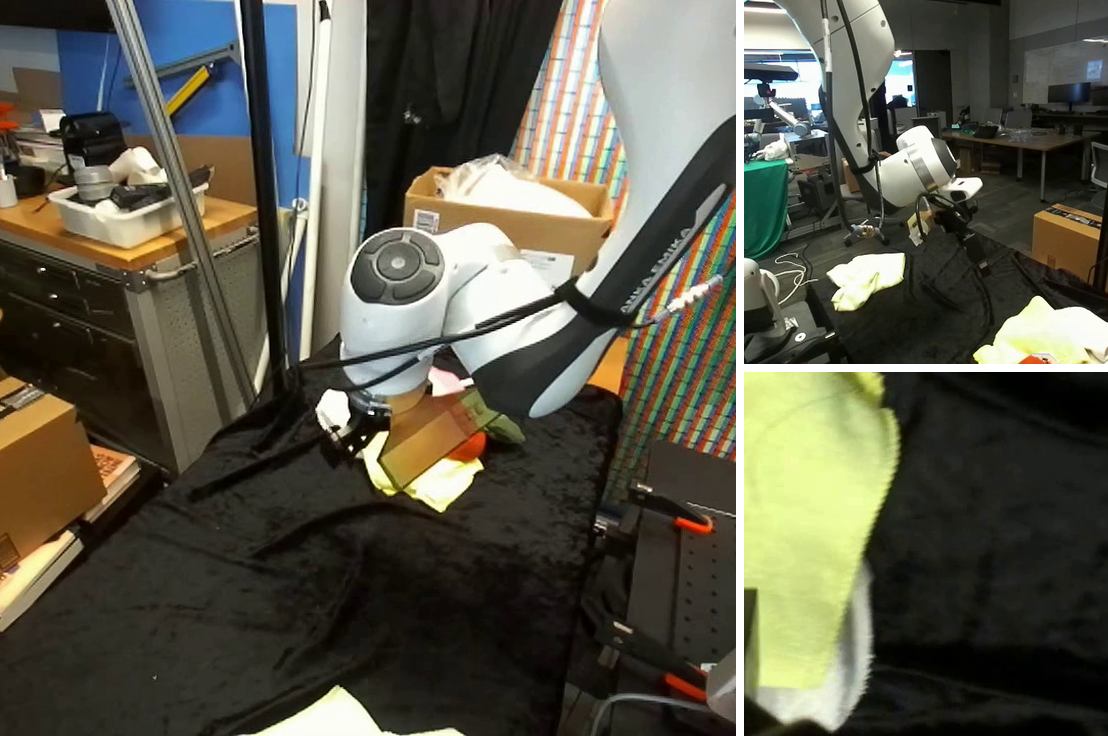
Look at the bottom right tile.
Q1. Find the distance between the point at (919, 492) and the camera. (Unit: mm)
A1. 330 millimetres

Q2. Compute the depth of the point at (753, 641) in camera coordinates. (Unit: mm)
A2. 137 millimetres

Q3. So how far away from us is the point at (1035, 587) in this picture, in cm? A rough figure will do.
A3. 36 centimetres

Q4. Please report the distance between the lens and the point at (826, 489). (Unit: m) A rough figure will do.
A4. 0.29 metres

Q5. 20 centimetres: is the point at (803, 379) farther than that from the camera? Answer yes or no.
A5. yes

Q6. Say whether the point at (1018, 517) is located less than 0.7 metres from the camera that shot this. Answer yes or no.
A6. yes

